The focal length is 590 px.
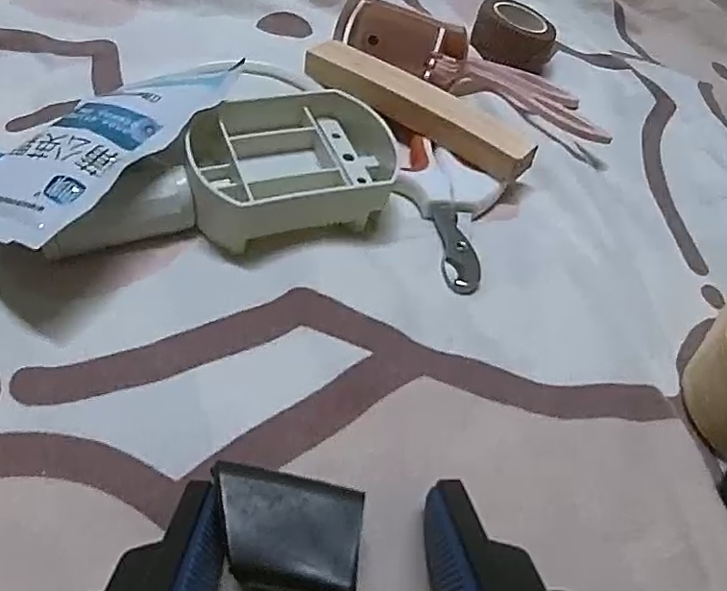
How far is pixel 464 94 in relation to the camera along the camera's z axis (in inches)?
9.51

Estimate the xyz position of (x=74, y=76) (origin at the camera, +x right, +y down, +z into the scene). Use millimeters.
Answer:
(-119, -95, 214)

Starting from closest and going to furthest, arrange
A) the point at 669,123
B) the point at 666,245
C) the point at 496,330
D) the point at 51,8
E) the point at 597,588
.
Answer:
1. the point at 597,588
2. the point at 496,330
3. the point at 666,245
4. the point at 51,8
5. the point at 669,123

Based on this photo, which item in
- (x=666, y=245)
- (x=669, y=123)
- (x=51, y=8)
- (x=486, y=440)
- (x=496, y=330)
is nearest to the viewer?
(x=486, y=440)

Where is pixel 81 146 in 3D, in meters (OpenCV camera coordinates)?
(-0.078, -0.043, 0.148)

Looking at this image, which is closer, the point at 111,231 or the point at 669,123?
the point at 111,231

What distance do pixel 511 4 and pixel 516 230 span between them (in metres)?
0.163

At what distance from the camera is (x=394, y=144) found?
7.09 inches

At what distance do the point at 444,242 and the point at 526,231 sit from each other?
0.108 feet

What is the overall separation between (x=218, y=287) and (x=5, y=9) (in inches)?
7.99

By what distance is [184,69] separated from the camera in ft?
0.742

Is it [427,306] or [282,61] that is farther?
[282,61]

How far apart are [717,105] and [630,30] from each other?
0.299ft

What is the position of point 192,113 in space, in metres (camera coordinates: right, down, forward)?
(-0.050, -0.055, 0.163)

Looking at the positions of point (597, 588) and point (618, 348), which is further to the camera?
point (618, 348)

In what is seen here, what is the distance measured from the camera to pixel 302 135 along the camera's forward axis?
0.181 meters

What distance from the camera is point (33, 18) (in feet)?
0.731

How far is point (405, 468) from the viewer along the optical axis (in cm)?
12.9

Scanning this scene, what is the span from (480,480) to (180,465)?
68 mm

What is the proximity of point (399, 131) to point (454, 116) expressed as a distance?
0.022 m

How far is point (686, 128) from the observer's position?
285 mm

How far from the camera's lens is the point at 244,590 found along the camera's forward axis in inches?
4.07

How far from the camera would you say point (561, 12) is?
13.20 inches
